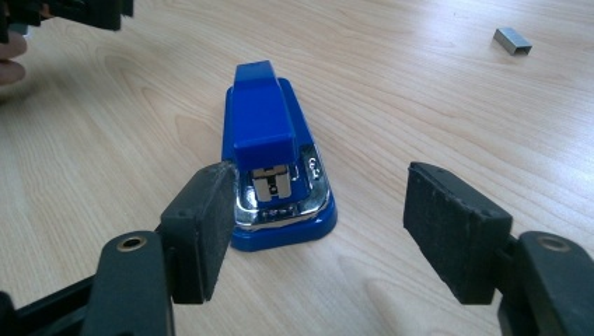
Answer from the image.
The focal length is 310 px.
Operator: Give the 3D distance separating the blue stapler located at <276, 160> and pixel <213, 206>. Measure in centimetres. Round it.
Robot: 4 cm
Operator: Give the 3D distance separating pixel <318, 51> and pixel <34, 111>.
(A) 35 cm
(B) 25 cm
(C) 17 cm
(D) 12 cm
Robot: B
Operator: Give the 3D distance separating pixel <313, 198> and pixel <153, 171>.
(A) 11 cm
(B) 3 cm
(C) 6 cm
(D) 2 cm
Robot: A
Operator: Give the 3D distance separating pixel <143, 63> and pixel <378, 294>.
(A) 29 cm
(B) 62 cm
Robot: A
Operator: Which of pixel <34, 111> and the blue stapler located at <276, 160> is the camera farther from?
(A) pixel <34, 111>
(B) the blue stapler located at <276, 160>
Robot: A
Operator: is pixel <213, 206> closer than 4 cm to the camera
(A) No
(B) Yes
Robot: A
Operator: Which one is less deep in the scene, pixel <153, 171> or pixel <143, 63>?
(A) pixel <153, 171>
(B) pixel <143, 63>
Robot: A
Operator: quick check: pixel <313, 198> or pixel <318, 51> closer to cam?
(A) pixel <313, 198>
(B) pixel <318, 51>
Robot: A
